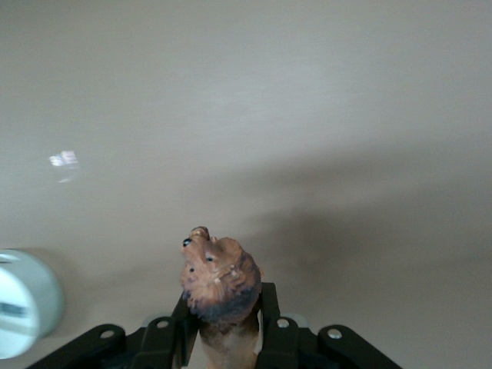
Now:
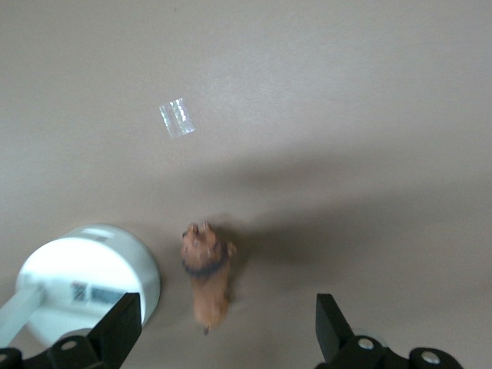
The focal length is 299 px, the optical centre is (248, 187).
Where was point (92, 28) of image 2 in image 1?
out of view
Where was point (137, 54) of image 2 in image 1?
[30, 117]
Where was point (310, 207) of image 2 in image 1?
[171, 241]
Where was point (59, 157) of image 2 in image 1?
out of view
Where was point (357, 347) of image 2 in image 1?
on the gripper
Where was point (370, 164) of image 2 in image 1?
[214, 206]
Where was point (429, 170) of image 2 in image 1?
[262, 213]
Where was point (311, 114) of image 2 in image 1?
[164, 165]
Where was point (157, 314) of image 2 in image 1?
[60, 323]
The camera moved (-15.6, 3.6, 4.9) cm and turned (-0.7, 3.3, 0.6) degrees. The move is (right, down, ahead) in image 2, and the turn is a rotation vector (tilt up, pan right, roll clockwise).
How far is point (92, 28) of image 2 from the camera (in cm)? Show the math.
Same point in image 1: out of view, so can't triangulate
Depth by eye ≈ 24.8 cm
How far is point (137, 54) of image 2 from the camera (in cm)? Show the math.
Same point in image 1: (30, 117)
Lens distortion: small
With the camera's turn undone = (30, 117) rotated by (0.7, -3.3, -0.6) degrees = (1, 112)
Parallax in x = 1 - 137 = -136 px
Pixels from centre = 1 - 248 = -247 px
Depth = (focal length · move right - pixels from centre · move ahead) / parallax = (299 · (-15.6) - (-247) · 4.9) / (-136) = (-4664.4 - (-1210.3)) / (-136) = -3454.1 / (-136) = 25.4 cm
